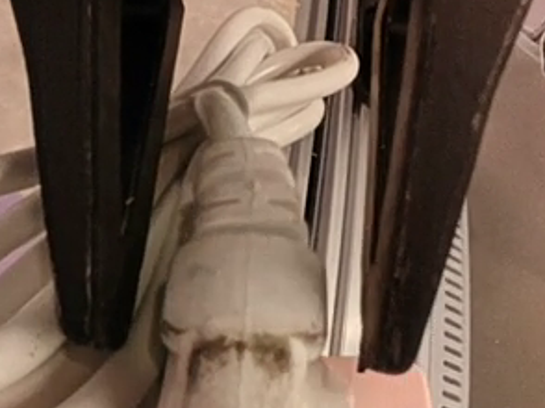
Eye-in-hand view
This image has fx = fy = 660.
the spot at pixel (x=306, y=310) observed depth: 7.6 cm
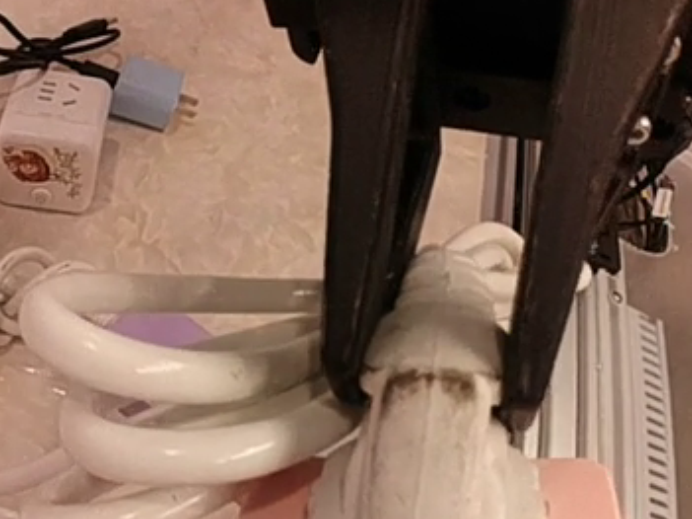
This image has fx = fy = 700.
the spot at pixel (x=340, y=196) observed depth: 9.2 cm
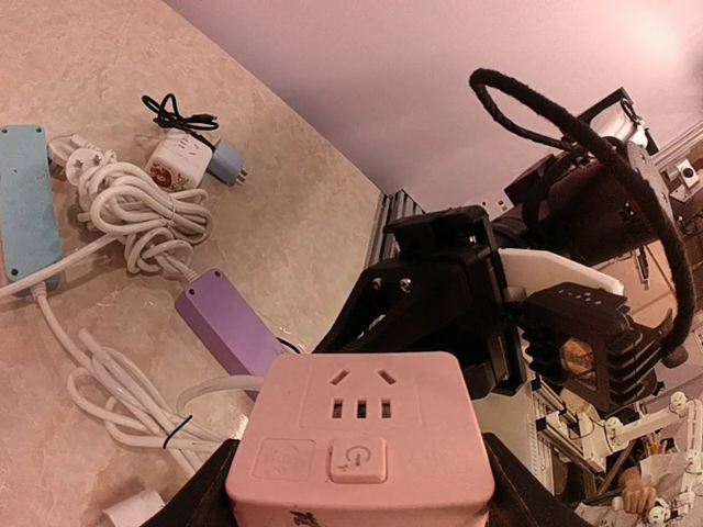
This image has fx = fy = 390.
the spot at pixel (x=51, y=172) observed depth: 28.5 cm
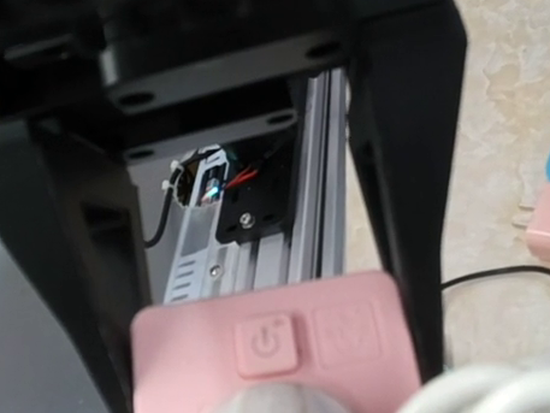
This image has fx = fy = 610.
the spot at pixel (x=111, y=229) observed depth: 15.7 cm
